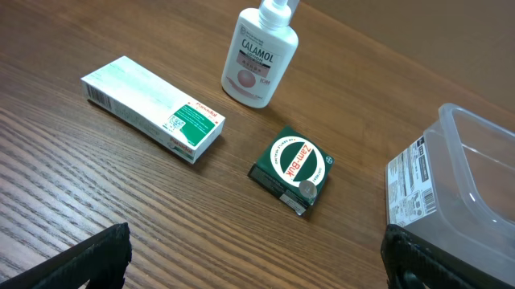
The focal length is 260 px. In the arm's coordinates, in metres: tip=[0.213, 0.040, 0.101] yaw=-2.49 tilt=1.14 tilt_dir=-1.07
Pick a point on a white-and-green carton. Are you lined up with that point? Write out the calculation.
White-and-green carton: pixel (122, 87)
Spot straight below the gripper: (203, 287)
Offset right in the image ≈ -0.097 m
Offset up in the image ≈ 0.150 m
Image right, in the arm's axes = (cos(yaw), sin(yaw)) = (cos(-2.49), sin(-2.49)) = (-0.795, -0.606)
Image up, in the arm's axes = (-sin(yaw), cos(yaw)) = (0.606, -0.795)
Move = offset right · image right + offset up · image up = -0.097 · (-0.795, -0.606) + 0.150 · (0.606, -0.795) = (0.168, -0.060) m
Goal = tip + move = (0.213, 0.040) + (0.168, -0.060) = (0.381, -0.020) m
Length of the move = √(0.168² + (-0.060)²) = 0.178 m
Lined up (within 0.02 m)? 0.178 ≥ 0.02, so no
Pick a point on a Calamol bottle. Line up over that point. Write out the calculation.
Calamol bottle: pixel (265, 39)
Spot straight below the gripper: (203, 287)
Offset right in the image ≈ 0.017 m
Offset up in the image ≈ 0.192 m
Image right, in the arm's axes = (cos(yaw), sin(yaw)) = (cos(-2.49), sin(-2.49)) = (-0.795, -0.606)
Image up, in the arm's axes = (-sin(yaw), cos(yaw)) = (0.606, -0.795)
Move = offset right · image right + offset up · image up = 0.017 · (-0.795, -0.606) + 0.192 · (0.606, -0.795) = (0.103, -0.163) m
Goal = tip + move = (0.213, 0.040) + (0.103, -0.163) = (0.316, -0.123) m
Length of the move = √(0.103² + (-0.163)²) = 0.193 m
Lined up to begin with (within 0.02 m)? 0.193 ≥ 0.02, so no
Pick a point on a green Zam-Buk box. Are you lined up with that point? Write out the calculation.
Green Zam-Buk box: pixel (290, 169)
Spot straight below the gripper: (203, 287)
Offset right in the image ≈ 0.063 m
Offset up in the image ≈ 0.098 m
Image right, in the arm's axes = (cos(yaw), sin(yaw)) = (cos(-2.49), sin(-2.49)) = (-0.795, -0.606)
Image up, in the arm's axes = (-sin(yaw), cos(yaw)) = (0.606, -0.795)
Move = offset right · image right + offset up · image up = 0.063 · (-0.795, -0.606) + 0.098 · (0.606, -0.795) = (0.009, -0.116) m
Goal = tip + move = (0.213, 0.040) + (0.009, -0.116) = (0.222, -0.076) m
Length of the move = √(0.009² + (-0.116)²) = 0.116 m
Lined up (within 0.02 m)? 0.116 ≥ 0.02, so no
